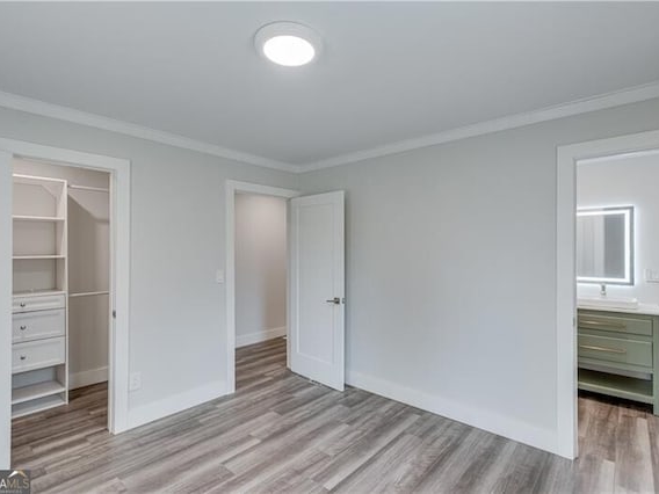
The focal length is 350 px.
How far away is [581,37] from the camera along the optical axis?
163 cm

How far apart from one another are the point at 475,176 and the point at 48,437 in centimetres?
381

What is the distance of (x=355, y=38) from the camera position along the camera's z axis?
5.38 ft

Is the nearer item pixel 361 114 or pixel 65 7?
pixel 65 7

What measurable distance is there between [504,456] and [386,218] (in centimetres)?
207

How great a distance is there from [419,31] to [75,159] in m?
2.44

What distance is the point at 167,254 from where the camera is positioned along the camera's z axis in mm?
3025

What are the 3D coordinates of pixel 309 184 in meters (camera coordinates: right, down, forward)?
(-0.24, -0.72, 4.10)

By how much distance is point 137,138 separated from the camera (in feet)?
9.34

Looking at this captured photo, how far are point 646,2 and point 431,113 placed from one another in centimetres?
126

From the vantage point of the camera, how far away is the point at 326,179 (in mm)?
3910

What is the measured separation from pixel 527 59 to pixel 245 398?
338 cm

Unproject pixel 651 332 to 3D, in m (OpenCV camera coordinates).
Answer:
(2.80, 0.74, 3.07)

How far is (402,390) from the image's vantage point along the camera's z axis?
326 centimetres

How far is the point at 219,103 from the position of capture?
7.81ft

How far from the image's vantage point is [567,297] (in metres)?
2.39

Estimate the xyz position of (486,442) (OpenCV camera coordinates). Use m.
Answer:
(1.15, 1.43, 2.59)

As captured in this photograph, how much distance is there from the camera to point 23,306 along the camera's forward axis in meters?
3.01

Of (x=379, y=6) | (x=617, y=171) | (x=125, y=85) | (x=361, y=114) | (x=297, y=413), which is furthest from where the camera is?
(x=617, y=171)

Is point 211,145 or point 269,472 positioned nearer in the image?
point 269,472

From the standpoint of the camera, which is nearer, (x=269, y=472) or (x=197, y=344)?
(x=269, y=472)

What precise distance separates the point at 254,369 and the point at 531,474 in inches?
115

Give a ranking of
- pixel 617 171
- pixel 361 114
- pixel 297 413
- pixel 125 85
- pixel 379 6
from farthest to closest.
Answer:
pixel 617 171 > pixel 297 413 > pixel 361 114 > pixel 125 85 > pixel 379 6
